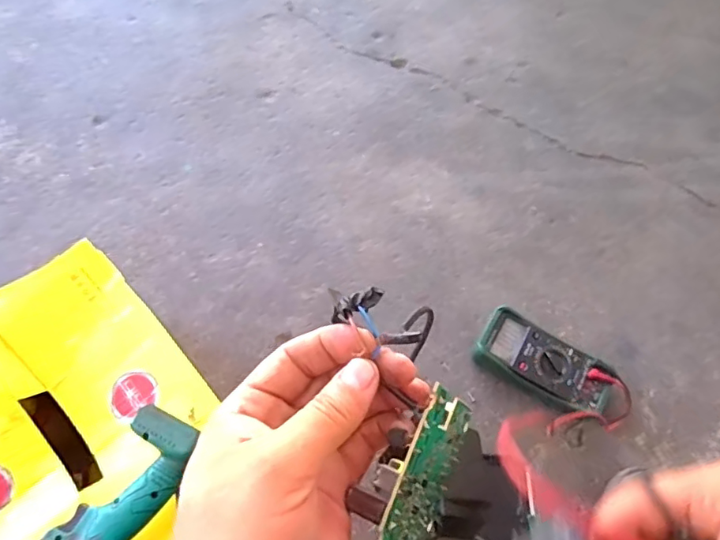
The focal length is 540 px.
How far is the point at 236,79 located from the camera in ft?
3.667

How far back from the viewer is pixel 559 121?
106.3cm

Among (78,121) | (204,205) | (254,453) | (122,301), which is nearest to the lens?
(254,453)

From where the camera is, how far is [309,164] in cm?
101.9

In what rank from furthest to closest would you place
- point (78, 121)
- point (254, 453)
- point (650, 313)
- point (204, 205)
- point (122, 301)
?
point (78, 121) → point (204, 205) → point (650, 313) → point (122, 301) → point (254, 453)

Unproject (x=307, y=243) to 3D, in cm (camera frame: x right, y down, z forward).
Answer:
(-8.9, -4.6, 94.8)

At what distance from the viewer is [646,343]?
829 millimetres

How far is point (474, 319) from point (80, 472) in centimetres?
55.1

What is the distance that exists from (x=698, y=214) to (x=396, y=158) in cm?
56.7

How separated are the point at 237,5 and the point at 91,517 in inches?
43.60

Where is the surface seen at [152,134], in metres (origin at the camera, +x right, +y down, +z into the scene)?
(-0.380, -0.249, 1.027)

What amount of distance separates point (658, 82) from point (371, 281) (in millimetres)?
855

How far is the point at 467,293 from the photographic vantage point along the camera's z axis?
0.869 meters

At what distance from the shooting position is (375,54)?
116.0 cm

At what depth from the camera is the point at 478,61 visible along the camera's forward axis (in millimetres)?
1177

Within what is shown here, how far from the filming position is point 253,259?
92.6 cm

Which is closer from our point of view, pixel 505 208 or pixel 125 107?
pixel 505 208

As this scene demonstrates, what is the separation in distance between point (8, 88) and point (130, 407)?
796mm

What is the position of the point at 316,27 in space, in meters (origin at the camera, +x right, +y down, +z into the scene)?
(-0.094, -0.533, 1.203)

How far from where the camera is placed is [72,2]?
1219mm

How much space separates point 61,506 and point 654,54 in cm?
135.4

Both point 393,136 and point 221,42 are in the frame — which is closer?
point 393,136

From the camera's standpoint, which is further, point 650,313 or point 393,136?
point 393,136
